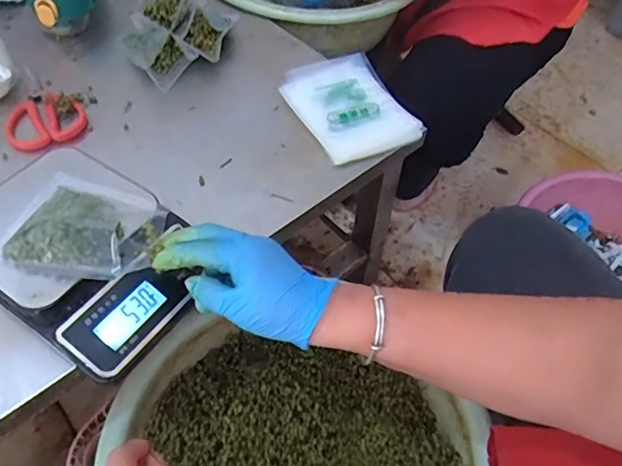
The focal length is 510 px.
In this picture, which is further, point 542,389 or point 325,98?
point 325,98

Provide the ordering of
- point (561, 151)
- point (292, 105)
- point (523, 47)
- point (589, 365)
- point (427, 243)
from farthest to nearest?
point (561, 151) > point (427, 243) > point (523, 47) > point (292, 105) > point (589, 365)

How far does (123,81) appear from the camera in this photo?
0.668m

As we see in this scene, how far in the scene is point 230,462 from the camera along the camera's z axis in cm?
52.9

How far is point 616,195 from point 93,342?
3.251ft

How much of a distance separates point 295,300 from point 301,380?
238 millimetres

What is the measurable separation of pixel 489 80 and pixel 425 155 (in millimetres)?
188

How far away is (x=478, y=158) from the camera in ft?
3.992

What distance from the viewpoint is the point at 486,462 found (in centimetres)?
50.0

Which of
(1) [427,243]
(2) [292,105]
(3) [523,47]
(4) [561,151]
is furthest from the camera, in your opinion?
(4) [561,151]

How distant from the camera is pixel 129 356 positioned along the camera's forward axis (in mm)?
427

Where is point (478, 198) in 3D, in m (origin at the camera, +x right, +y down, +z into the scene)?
(0.369, -0.077, 1.133)

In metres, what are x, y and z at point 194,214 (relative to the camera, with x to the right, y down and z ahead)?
(-0.121, -0.019, 0.532)

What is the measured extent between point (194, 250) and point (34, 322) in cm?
15.0

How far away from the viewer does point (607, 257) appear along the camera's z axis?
3.419ft

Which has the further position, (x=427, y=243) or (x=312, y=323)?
(x=427, y=243)

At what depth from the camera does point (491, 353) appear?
35.0cm

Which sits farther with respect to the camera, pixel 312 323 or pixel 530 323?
pixel 312 323

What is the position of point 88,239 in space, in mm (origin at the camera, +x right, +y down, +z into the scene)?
(-182, 5, 419)

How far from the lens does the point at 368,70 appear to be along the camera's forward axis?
64.2 centimetres

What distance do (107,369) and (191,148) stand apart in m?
0.271

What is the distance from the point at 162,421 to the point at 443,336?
35.1 cm

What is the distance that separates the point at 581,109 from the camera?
53.52 inches
